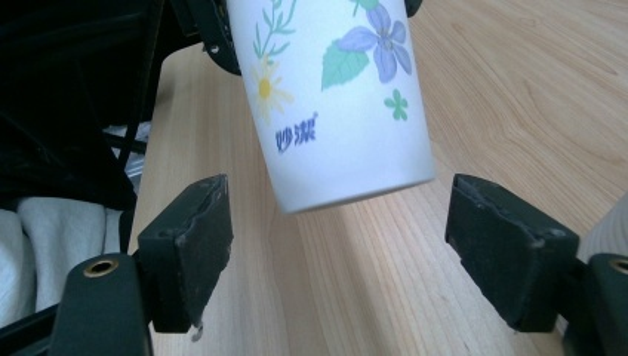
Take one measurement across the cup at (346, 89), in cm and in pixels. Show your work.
True span ≈ 5.2 cm
Opposite edges: (251, 108), (417, 76)
Span in pixels = √((417 − 251)² + (108 − 76)²) = 169 px
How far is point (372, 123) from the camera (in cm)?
8.8
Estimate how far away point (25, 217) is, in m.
0.289
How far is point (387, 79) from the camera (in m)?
0.092
